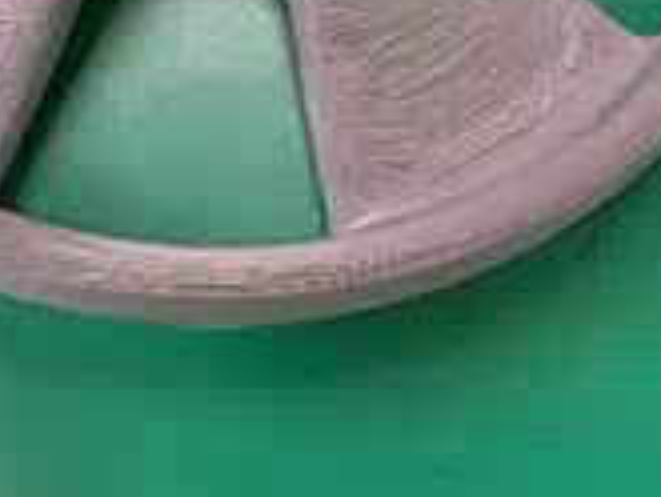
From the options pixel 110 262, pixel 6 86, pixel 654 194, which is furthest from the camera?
pixel 654 194

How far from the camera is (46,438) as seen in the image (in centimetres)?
21.1

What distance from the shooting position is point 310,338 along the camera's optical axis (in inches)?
8.59

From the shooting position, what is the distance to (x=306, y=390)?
0.217 m

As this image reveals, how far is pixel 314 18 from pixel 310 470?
0.110m

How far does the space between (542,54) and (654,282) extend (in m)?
0.069

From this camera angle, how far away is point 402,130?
0.700 feet

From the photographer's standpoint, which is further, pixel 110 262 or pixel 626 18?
pixel 626 18

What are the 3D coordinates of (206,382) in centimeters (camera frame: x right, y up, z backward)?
(-3.0, -3.3, -21.5)

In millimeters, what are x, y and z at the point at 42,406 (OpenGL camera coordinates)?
(-68, -38, -211)

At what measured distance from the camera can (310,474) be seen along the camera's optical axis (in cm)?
21.5

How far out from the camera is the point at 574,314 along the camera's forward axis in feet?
0.738

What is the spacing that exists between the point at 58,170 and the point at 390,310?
8.8 cm

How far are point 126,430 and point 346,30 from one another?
11.0cm

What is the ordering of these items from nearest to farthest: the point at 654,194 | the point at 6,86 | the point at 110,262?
the point at 110,262 → the point at 6,86 → the point at 654,194

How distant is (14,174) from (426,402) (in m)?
0.115

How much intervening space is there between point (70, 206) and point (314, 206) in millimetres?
59

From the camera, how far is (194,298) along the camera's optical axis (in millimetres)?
176

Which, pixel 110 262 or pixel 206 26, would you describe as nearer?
pixel 110 262

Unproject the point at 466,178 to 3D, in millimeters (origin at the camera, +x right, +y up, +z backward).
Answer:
(33, 17, -208)

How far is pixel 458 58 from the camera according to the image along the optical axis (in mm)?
216

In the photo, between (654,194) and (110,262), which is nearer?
(110,262)

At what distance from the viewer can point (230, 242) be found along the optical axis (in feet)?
0.714
